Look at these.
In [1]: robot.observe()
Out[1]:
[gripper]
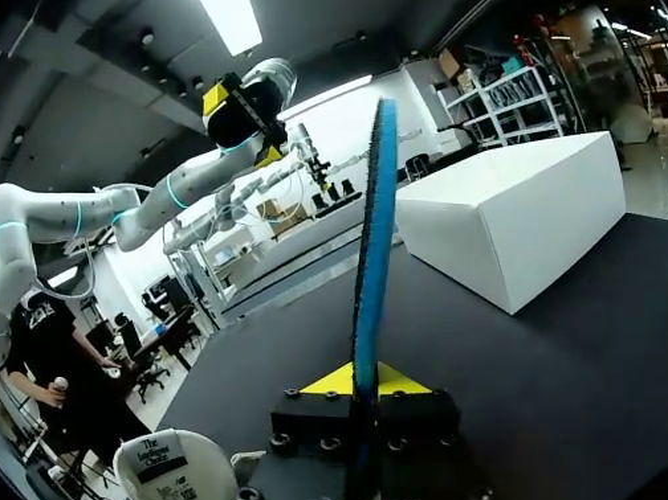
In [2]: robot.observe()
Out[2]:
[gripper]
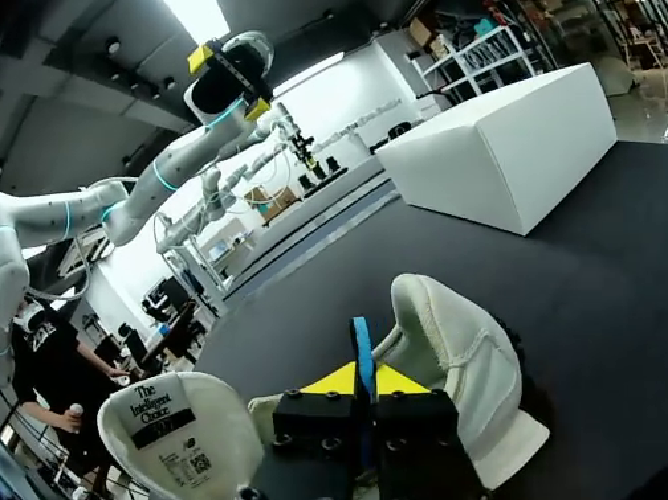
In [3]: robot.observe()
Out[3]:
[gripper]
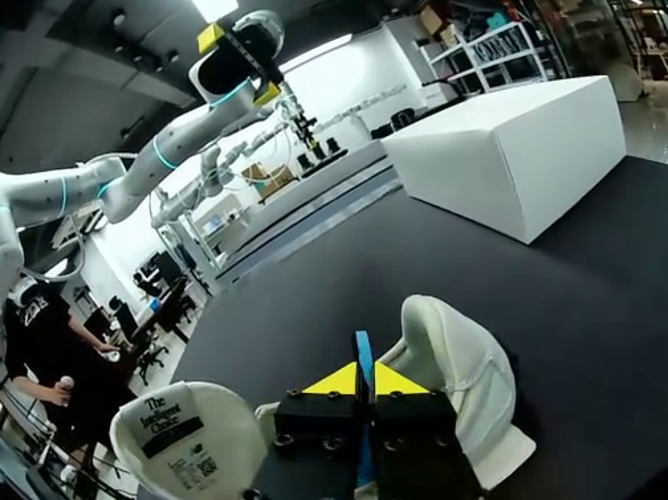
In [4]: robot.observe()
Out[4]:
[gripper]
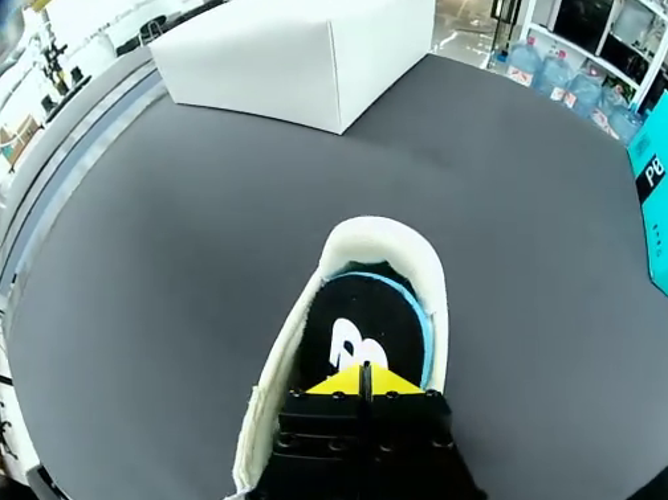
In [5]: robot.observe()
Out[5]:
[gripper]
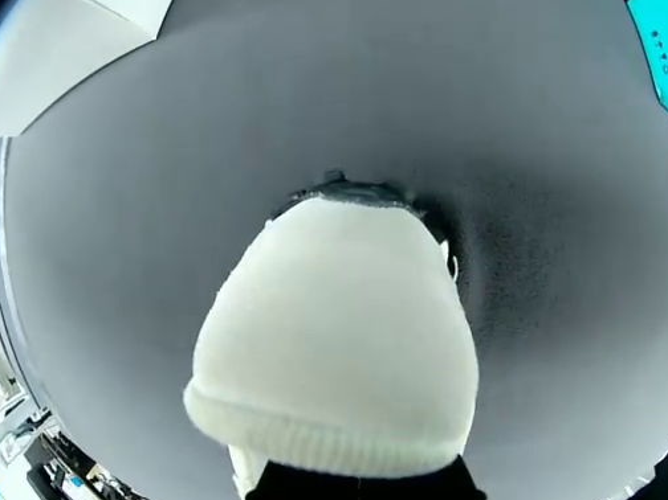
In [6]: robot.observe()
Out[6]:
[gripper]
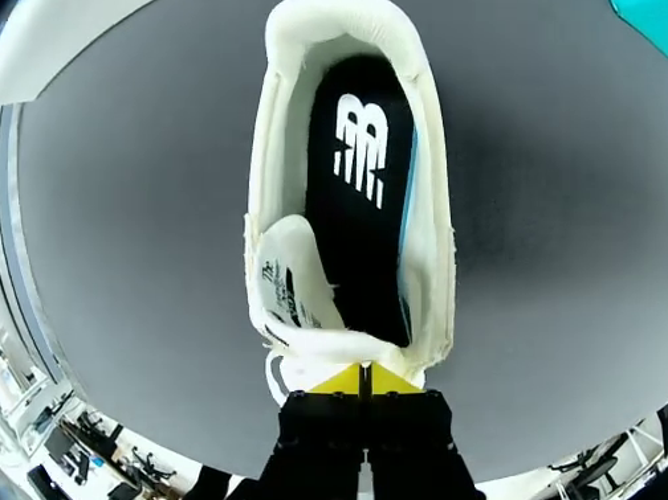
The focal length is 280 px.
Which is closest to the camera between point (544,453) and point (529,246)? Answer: Point (529,246).
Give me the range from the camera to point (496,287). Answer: 189 millimetres.
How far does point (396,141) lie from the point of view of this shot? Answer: 132 millimetres.
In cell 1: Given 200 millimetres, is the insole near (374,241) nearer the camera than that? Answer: Yes.
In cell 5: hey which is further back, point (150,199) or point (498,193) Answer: Point (150,199).
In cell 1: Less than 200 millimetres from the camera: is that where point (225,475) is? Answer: Yes.
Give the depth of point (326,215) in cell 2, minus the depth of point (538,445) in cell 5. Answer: 1055 millimetres.
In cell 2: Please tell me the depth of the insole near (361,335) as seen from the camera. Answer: 118 millimetres.
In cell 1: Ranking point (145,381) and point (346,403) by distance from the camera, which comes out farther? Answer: Point (145,381).
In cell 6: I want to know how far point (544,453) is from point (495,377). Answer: 285 millimetres.
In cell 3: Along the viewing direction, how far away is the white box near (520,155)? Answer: 222 millimetres.
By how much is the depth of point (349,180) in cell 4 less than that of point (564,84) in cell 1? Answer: 1478 millimetres.
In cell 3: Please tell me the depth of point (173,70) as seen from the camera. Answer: 3036 millimetres.
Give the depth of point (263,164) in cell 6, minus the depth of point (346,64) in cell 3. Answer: -3870 millimetres.
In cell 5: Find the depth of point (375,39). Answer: 118 millimetres.
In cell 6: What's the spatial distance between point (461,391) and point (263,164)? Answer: 259 millimetres.
